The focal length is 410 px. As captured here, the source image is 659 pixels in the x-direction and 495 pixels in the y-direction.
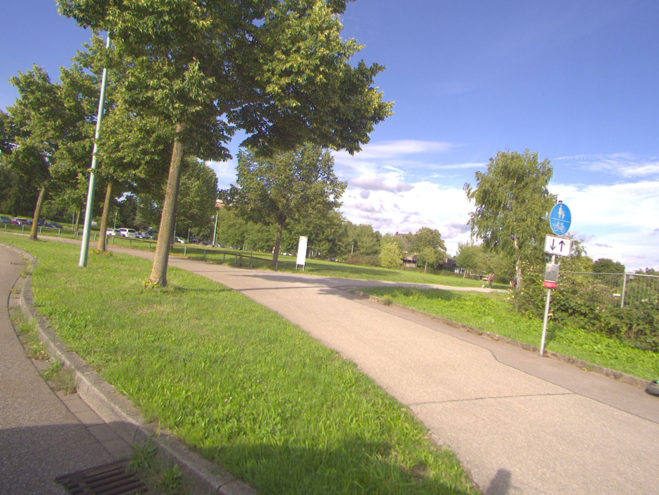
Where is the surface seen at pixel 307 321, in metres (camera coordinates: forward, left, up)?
(8.35, 0.46, -1.47)

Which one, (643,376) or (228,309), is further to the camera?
(228,309)

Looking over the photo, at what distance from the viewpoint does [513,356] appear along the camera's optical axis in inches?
284

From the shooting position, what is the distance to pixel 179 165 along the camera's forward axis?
9.90 meters

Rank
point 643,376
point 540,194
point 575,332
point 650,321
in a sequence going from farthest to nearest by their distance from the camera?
point 540,194 → point 575,332 → point 650,321 → point 643,376

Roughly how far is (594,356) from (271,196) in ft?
52.5

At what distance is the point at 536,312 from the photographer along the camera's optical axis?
13732 mm

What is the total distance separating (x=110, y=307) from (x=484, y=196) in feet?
98.7

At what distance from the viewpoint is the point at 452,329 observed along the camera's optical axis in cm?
922

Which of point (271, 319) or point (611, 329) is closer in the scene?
point (271, 319)

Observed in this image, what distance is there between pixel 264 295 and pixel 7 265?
7735 mm

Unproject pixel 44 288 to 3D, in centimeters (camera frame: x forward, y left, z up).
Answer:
(830, 571, -78)

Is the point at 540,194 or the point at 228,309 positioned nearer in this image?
the point at 228,309

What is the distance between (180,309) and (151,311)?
0.57 meters

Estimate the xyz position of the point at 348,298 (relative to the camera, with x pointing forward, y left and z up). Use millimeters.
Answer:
(13199, -626, -1580)

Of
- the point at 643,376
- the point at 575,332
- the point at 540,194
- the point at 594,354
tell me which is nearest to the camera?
the point at 643,376

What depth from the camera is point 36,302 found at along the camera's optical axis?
686 cm

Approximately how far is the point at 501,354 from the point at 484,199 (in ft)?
89.6

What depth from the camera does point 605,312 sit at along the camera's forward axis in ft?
36.8

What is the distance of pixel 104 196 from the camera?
19.8 meters

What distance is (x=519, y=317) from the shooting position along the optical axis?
13.7 metres

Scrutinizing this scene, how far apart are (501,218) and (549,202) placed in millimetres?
3988

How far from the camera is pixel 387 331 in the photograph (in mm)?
8189
